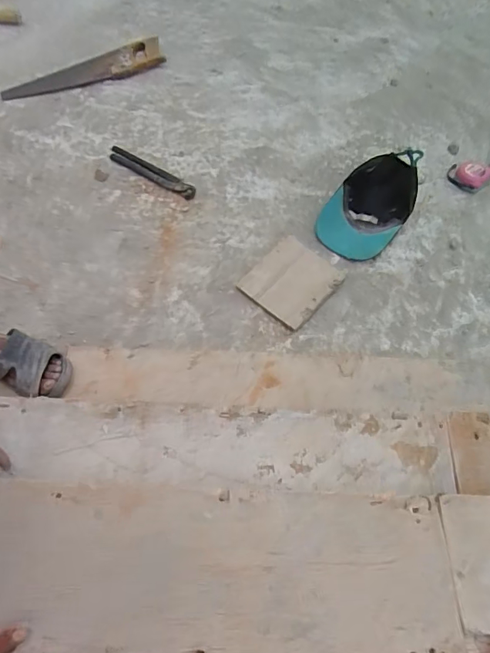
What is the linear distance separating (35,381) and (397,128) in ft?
3.883

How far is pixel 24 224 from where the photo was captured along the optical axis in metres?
1.173

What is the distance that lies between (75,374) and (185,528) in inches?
20.17

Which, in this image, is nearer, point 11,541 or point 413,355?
point 11,541

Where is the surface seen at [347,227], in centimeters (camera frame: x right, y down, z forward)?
(24.8, -23.9, 113.5)

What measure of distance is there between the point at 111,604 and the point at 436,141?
1361 mm

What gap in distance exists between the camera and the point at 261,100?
1401mm

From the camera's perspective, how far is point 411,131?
4.532ft

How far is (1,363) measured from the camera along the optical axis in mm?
891

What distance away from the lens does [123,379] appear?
934mm

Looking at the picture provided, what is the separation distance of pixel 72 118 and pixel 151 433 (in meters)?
1.091

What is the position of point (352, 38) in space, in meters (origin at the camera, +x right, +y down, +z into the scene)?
(0.361, -0.966, 1.574)

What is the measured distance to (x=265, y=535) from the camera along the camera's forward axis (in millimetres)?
526

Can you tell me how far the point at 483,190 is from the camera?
124.6 cm

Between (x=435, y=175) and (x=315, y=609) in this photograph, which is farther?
(x=435, y=175)

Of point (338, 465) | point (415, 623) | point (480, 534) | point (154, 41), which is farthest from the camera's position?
point (154, 41)

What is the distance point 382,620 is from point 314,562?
0.278ft

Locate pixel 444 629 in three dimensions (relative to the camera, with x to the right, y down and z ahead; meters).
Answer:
(0.204, 0.310, 0.480)

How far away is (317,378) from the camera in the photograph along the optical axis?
0.924 m

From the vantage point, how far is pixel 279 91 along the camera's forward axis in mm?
1421

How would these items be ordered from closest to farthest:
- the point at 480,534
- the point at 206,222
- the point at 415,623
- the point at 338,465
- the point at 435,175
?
1. the point at 415,623
2. the point at 480,534
3. the point at 338,465
4. the point at 206,222
5. the point at 435,175

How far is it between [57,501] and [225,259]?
2.265ft
